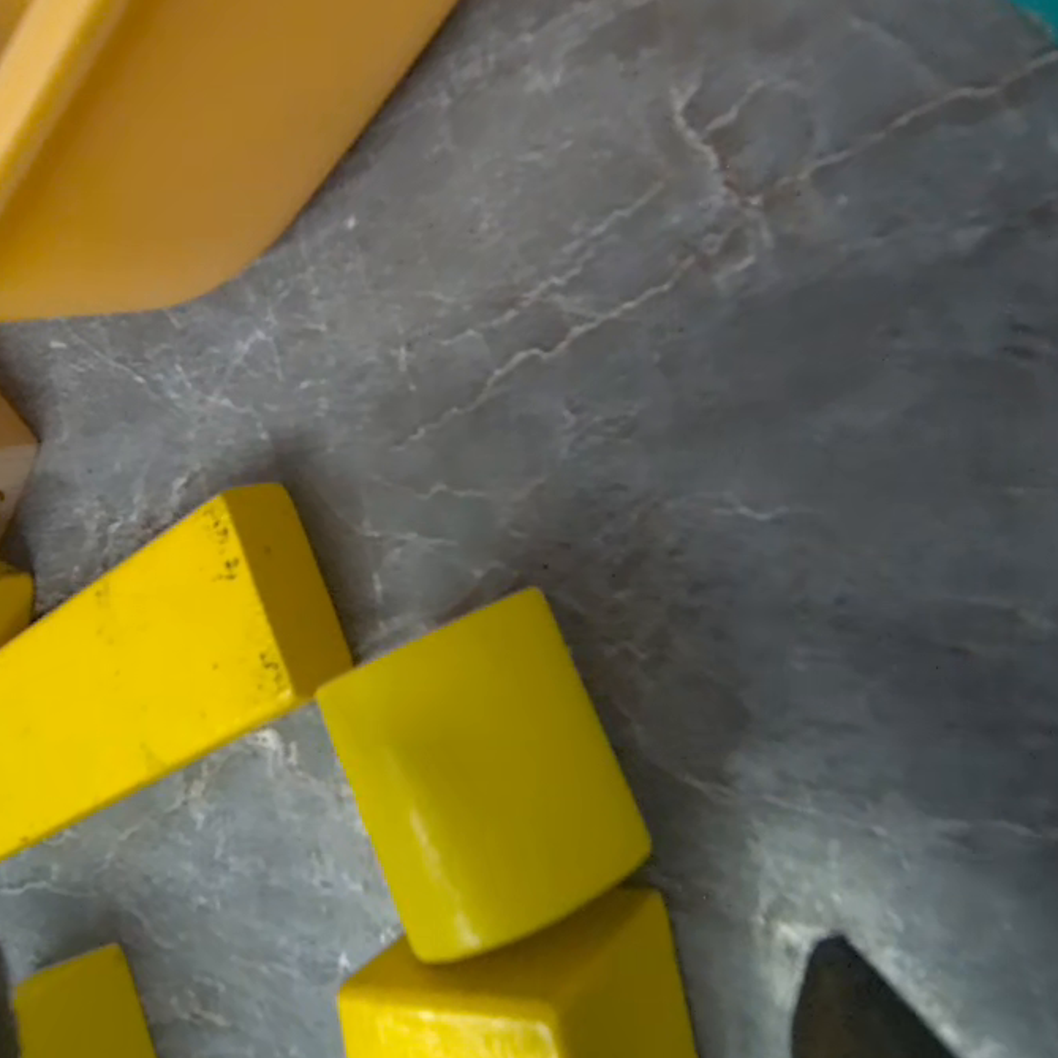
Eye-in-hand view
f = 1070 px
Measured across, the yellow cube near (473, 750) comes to 2.8 centimetres.
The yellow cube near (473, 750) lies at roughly 11.6 centimetres from the camera.
